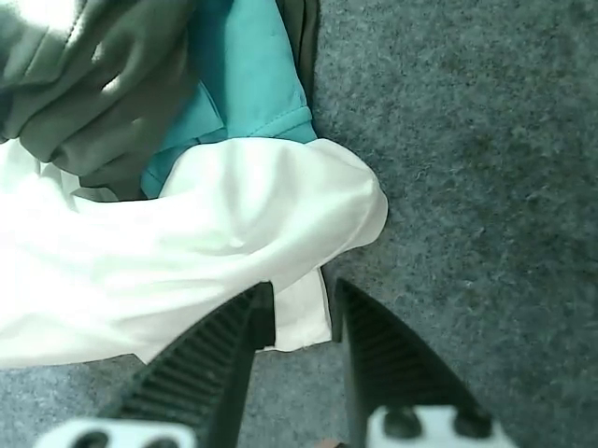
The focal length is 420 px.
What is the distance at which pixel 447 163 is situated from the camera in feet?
0.800

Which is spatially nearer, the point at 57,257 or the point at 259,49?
the point at 57,257

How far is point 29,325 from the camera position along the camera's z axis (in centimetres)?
18.9

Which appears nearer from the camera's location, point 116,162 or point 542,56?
point 116,162

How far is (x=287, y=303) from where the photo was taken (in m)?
0.244

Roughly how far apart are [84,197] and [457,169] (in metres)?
0.204

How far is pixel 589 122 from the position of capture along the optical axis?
23.7 cm

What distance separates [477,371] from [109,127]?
24.0 cm

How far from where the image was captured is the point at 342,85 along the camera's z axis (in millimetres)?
242

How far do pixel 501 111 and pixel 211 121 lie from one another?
0.161m

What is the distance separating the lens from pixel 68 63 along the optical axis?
0.502 ft

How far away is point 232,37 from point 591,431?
30.8 cm

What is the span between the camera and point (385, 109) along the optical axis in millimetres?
242

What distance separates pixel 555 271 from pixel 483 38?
139 mm

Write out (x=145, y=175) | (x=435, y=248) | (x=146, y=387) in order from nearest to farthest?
(x=146, y=387)
(x=145, y=175)
(x=435, y=248)

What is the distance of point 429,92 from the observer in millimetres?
240

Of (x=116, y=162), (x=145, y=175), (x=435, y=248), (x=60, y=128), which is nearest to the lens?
(x=60, y=128)

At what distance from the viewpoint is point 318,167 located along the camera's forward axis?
0.684ft

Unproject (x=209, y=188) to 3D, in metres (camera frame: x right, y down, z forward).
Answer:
(-0.038, -0.016, 0.185)

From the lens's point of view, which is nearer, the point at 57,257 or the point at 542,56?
the point at 57,257

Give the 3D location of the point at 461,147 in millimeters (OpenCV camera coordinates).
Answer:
(94, -44, 242)

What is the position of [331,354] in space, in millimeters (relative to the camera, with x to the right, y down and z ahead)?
(20, 78, 255)

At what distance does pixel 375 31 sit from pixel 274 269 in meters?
0.146
